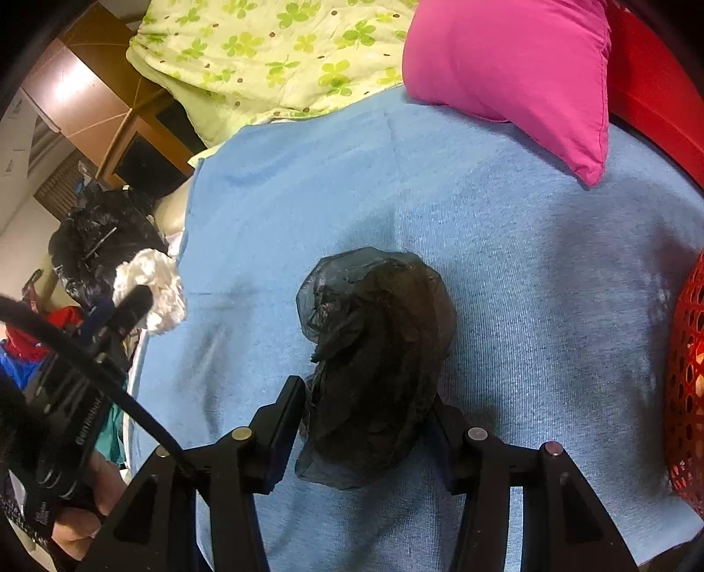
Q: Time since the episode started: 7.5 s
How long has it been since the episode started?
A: It has been 7.5 seconds since the episode started.
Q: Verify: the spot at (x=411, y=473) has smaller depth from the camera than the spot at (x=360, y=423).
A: nope
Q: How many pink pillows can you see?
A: There is one pink pillow.
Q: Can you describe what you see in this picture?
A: A gripper's two black fingers are positioned around a crumpled black plastic bag on a blue cloth, with a pink pillow, a yellow-green patterned fabric and red objects around it, and a hand and another black device at the left.
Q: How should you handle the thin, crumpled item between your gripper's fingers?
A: Pinch it gently and lift it slowly, since thin plastic can tear or snag.
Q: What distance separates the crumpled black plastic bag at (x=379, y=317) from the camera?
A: I'd say 9.6 centimetres.
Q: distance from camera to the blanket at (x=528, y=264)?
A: Close to 14.2 centimetres.
